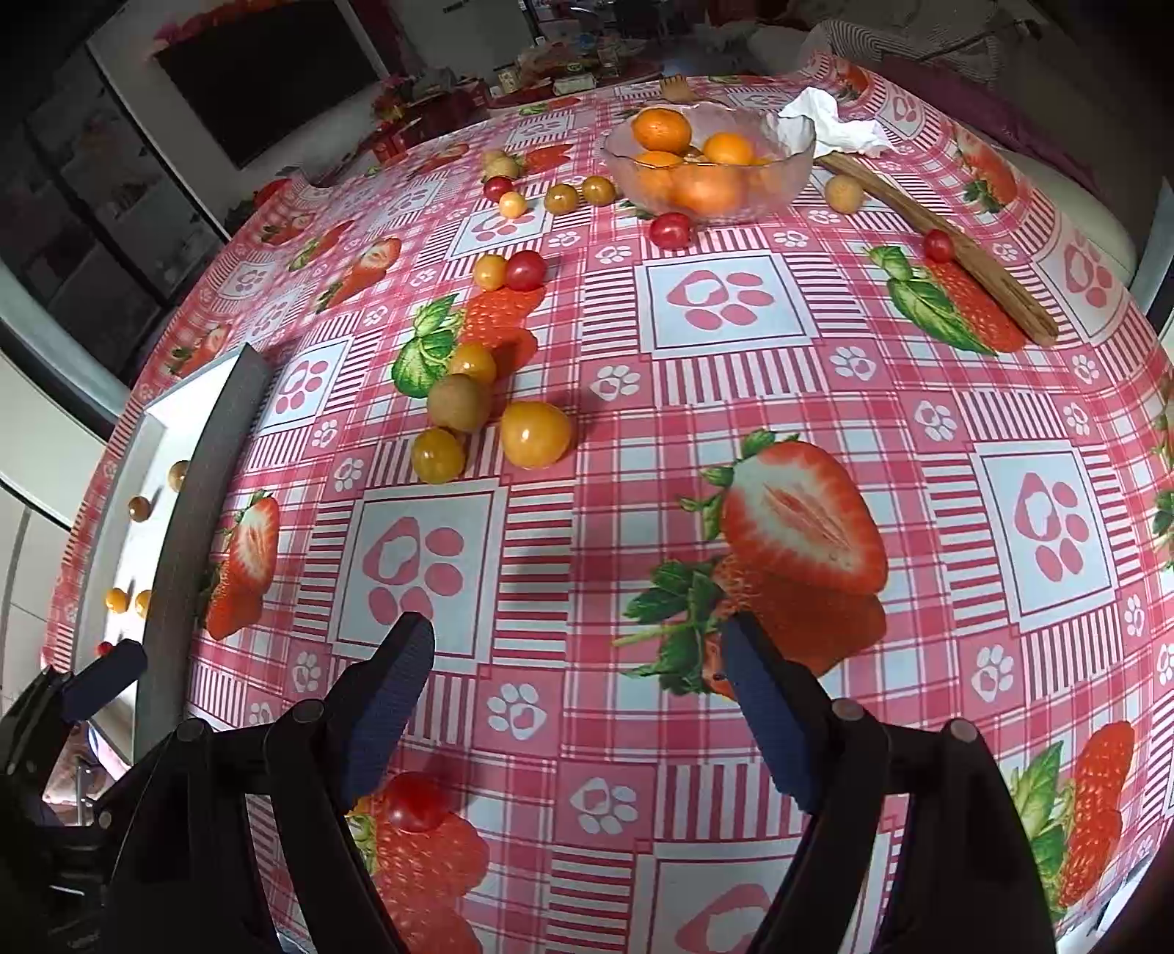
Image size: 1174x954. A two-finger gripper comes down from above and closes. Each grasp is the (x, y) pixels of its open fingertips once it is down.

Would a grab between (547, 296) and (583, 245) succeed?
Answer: No

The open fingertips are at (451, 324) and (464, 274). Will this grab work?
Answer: No

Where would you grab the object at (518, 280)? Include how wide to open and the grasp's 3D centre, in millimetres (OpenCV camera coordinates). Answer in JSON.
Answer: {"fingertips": [[456, 299], [572, 260]], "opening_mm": 68, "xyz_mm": [-34, -119, 219]}

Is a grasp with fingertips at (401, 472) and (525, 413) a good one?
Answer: No

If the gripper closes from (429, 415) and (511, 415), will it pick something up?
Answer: Yes

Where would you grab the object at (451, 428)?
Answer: [[404, 492], [511, 385]]

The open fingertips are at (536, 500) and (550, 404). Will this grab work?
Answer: Yes

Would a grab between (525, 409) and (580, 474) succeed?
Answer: Yes

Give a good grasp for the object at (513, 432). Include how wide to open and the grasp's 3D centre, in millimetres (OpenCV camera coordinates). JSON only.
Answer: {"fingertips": [[532, 519], [550, 390]], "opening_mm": 55, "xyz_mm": [-12, -19, 162]}

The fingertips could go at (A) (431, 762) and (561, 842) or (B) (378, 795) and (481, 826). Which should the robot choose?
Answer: B

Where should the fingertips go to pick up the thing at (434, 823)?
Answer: [[406, 740], [448, 858]]

